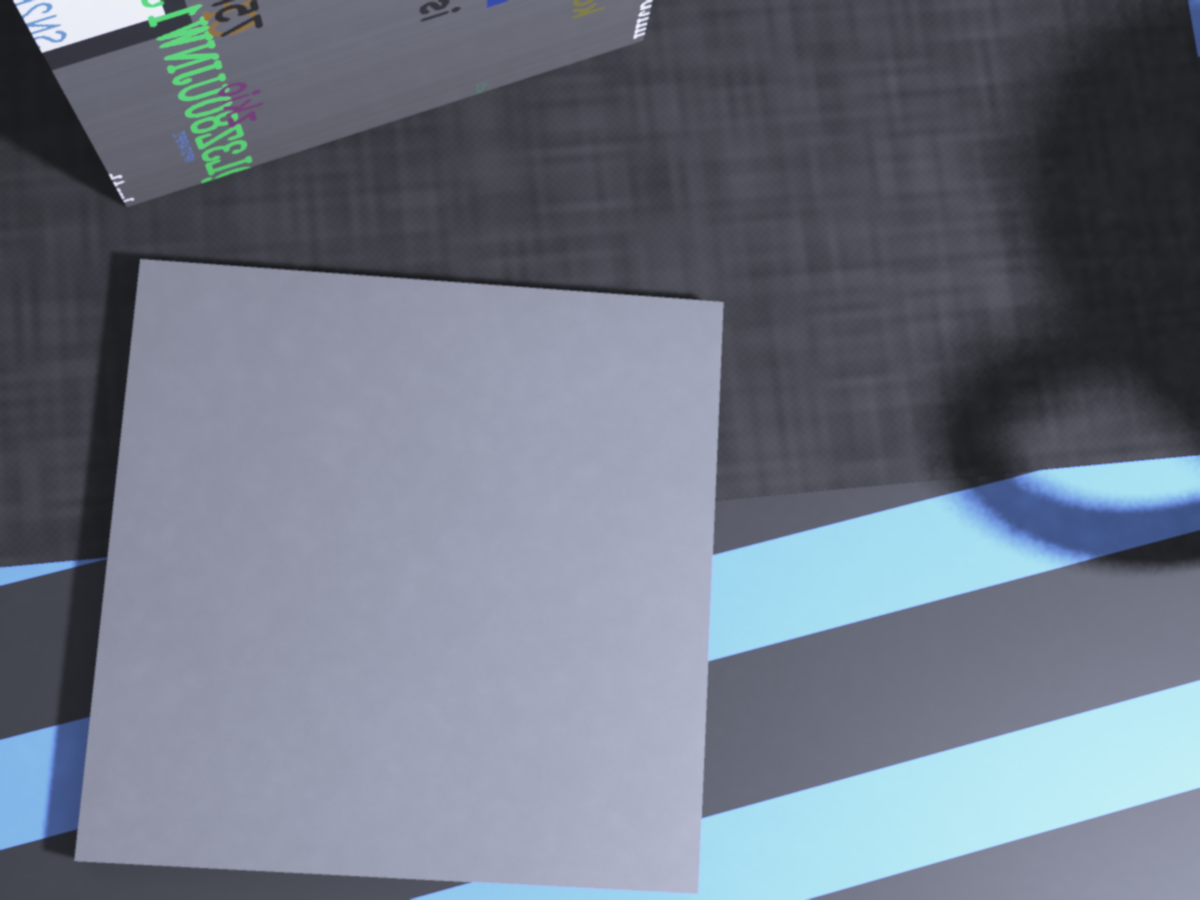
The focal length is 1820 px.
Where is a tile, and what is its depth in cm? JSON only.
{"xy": [407, 582], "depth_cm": 29.7}
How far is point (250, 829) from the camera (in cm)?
28.7
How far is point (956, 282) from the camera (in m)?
0.320
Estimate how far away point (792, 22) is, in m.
0.328
